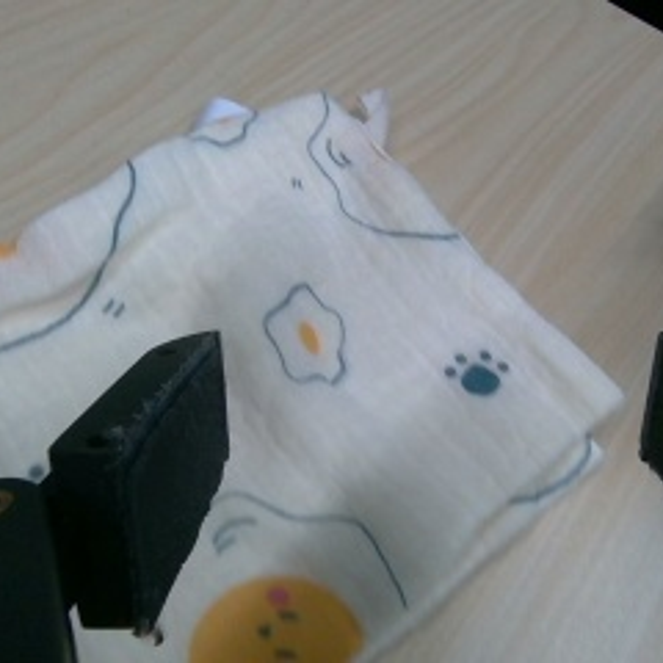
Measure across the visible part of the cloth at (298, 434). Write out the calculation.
True span ≈ 14.5 cm
Edges: (139, 159), (410, 627)
Span in the image = √((410 − 139)² + (627 − 159)²) = 541 px
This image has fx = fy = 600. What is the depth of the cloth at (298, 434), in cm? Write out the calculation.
Depth = focal length × true span / span in the image = 600 × 14.5 / 541 = 16.1 cm
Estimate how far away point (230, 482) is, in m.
0.145
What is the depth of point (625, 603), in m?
0.156
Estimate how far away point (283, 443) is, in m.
0.149
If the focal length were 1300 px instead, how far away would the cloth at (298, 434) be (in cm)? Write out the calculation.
Depth = focal length × true span / span in the image = 1300 × 14.5 / 541 = 34.8 cm
